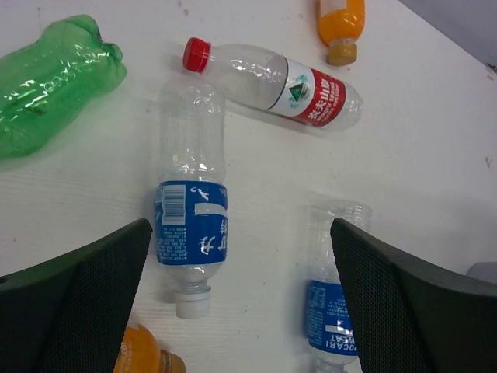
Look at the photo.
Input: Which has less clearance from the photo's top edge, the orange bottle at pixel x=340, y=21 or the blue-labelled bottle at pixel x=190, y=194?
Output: The orange bottle.
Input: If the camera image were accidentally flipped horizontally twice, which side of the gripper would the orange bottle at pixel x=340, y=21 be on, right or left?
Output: Right.
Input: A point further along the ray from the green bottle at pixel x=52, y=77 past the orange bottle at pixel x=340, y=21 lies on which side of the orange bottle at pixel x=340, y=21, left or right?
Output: Right.
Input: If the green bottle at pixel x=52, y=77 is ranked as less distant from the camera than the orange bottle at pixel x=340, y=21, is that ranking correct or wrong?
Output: Correct.
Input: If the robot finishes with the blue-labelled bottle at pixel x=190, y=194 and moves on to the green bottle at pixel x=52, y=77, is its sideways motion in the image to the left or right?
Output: Left.
